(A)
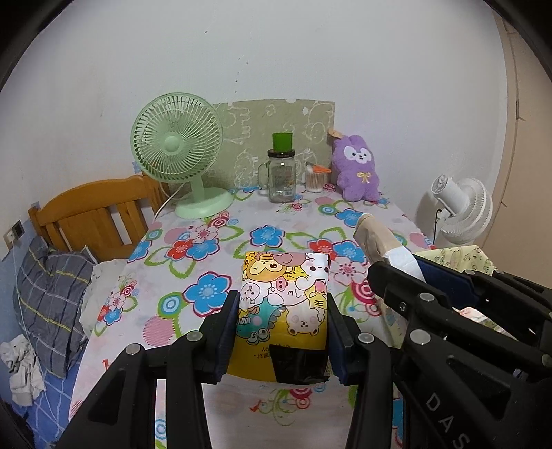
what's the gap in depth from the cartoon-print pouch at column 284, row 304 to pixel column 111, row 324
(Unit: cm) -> 15.5 centimetres
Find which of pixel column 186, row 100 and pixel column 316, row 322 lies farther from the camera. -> pixel column 186, row 100
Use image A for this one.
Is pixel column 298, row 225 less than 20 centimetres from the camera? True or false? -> false
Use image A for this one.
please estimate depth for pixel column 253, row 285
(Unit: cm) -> 10.5 centimetres
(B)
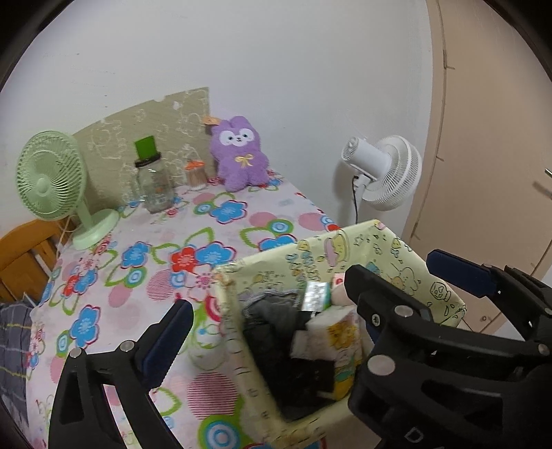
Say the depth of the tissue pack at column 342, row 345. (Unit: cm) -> 13.5 centimetres
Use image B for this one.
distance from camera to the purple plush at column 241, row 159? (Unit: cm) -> 48.9 centimetres
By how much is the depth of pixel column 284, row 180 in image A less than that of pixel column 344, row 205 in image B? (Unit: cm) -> 38.8 centimetres
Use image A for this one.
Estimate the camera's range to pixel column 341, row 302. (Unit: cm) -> 30.2 centimetres
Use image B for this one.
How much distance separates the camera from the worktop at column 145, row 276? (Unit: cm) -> 30.4 centimetres
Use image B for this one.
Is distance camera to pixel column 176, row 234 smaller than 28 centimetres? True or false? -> false
